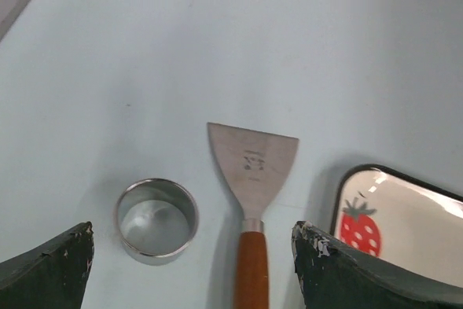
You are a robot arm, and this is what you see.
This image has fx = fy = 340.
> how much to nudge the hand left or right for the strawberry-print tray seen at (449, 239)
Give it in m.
The lateral move that lines the hand up with the strawberry-print tray seen at (449, 239) is 0.232 meters to the right.
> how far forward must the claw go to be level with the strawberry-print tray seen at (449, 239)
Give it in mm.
The fingertips would draw even with the strawberry-print tray seen at (449, 239) after a forward move of 79 millimeters.
